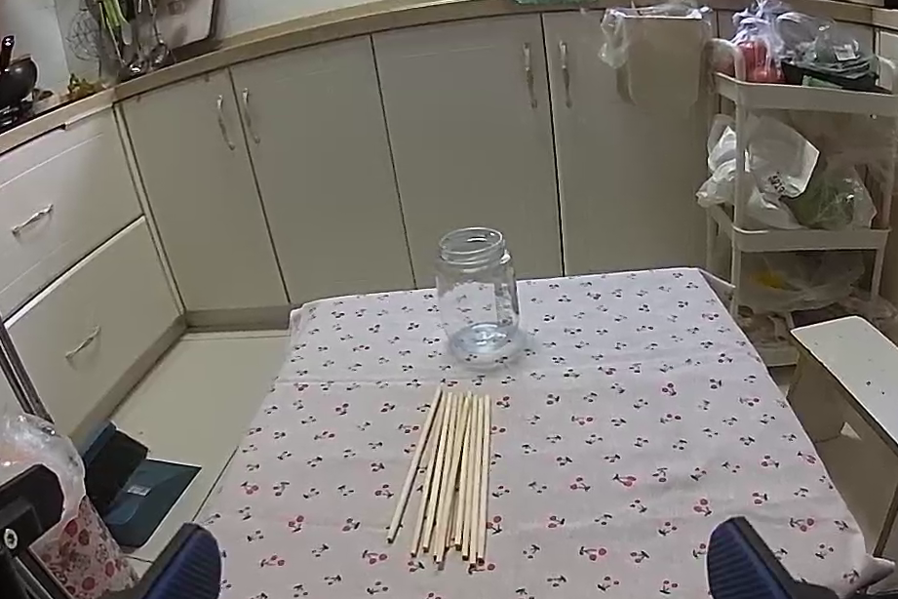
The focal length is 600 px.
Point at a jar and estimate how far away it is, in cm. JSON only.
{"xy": [479, 301], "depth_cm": 61.2}
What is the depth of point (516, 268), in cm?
144.9
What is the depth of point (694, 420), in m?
0.505
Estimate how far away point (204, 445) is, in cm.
127.2
